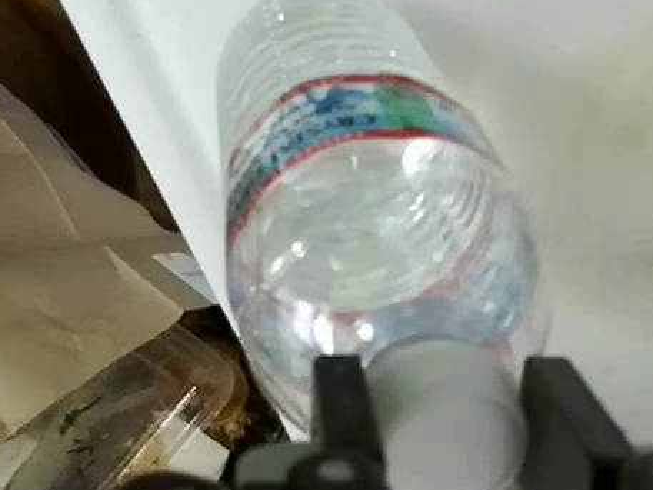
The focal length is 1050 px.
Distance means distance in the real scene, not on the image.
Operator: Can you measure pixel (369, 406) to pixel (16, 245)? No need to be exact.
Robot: It comes to 49 cm.
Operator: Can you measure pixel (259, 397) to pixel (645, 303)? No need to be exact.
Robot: It comes to 33 cm.
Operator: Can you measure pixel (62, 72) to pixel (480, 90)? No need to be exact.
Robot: It comes to 81 cm.
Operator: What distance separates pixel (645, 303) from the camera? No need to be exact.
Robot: It's 42 cm away.
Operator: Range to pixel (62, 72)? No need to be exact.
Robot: That's 110 cm.
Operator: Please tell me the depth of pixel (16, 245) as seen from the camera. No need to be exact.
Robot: Close to 60 cm.
